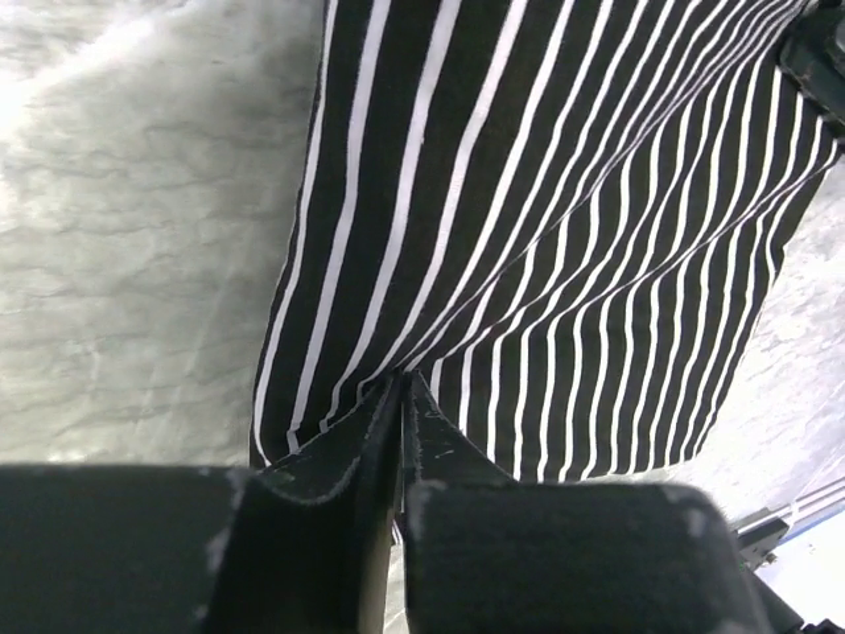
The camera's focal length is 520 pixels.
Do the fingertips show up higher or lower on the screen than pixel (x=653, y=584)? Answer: Higher.
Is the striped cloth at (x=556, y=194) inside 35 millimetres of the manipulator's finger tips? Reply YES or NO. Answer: NO.
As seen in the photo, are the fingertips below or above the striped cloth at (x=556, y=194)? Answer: Below.
